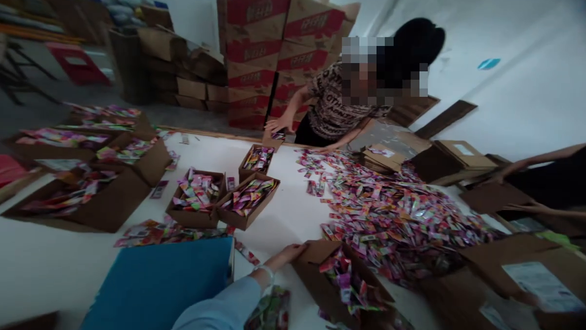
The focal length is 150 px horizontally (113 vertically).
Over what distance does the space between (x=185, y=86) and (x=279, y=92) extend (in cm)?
127.1

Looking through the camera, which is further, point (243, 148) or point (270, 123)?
point (243, 148)

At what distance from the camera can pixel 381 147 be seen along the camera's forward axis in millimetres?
1287

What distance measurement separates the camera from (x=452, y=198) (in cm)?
121.6

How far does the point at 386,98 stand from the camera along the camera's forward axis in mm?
767

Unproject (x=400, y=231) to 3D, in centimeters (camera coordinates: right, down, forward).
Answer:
(48.5, 39.4, 68.6)

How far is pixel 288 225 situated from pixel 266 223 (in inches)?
3.88

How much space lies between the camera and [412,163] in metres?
1.416

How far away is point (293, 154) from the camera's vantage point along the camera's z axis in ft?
3.563

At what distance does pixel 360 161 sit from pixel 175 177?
120.4cm

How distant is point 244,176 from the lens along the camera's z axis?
0.617 meters

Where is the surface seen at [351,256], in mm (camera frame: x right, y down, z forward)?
(160, 333, 415)

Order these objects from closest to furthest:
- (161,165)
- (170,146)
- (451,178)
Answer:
(161,165), (170,146), (451,178)

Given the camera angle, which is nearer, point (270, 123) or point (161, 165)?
point (161, 165)

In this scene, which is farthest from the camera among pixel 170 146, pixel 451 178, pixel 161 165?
pixel 451 178

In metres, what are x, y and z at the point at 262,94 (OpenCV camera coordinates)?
(-0.369, -1.108, 1.847)

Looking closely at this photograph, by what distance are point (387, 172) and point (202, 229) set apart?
113.6 centimetres

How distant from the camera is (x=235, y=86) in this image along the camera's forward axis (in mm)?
1721

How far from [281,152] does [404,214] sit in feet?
2.694

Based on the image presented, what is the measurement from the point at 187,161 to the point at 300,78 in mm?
1716

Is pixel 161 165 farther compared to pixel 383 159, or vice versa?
pixel 383 159

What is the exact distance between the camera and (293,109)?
892 millimetres

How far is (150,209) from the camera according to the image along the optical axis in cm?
59.1
